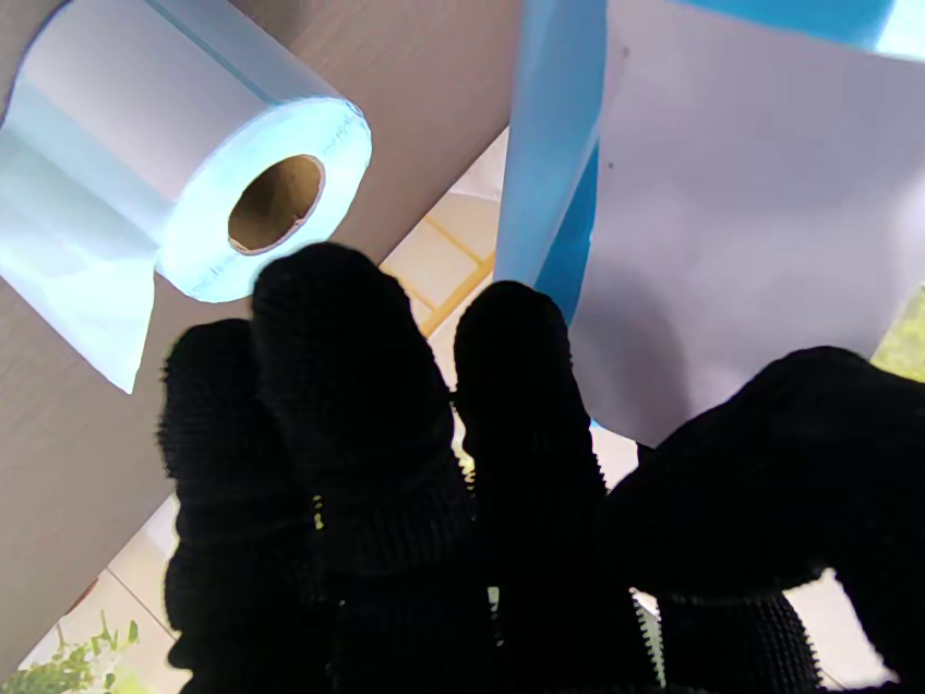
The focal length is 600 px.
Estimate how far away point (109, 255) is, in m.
0.172
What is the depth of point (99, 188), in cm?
16.7
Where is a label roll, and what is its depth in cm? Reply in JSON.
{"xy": [168, 187], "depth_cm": 16.3}
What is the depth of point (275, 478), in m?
0.092
